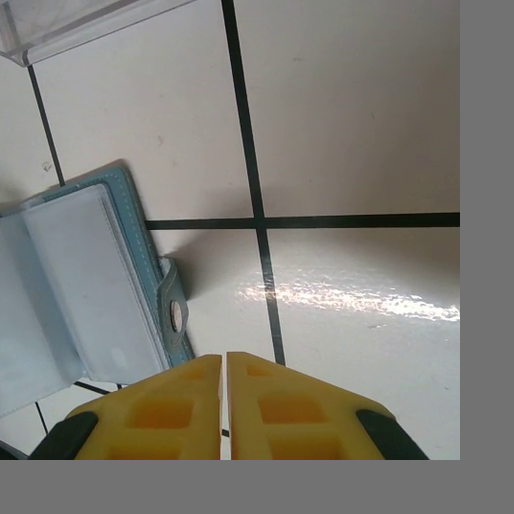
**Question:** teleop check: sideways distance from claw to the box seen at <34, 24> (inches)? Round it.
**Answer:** Left 3 inches

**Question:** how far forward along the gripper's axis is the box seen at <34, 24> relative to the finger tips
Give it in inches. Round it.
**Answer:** Roughly 4 inches

